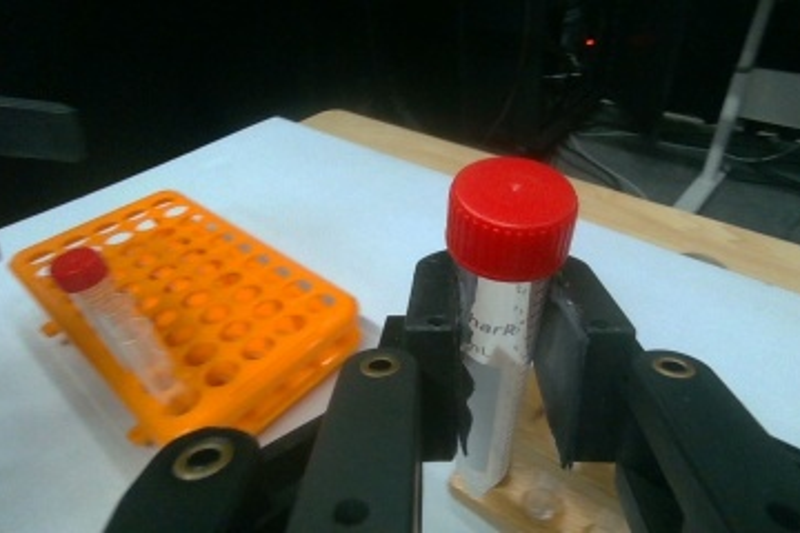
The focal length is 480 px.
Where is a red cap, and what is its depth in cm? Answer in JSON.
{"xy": [512, 223], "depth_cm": 6.2}
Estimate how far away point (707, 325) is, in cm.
32.9
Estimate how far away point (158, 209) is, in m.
0.39
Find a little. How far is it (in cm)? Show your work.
Position in the image: (114, 323)
Edges: (66, 252), (179, 409)
Apparent size = sqrt((179 - 66)^2 + (409 - 252)^2) = 193 px
Physical size: about 9.0 cm
Distance from the camera = focal length * physical size / apparent size = 480 * 9.0 / 193 = 22.4 cm
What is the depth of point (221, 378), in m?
0.26
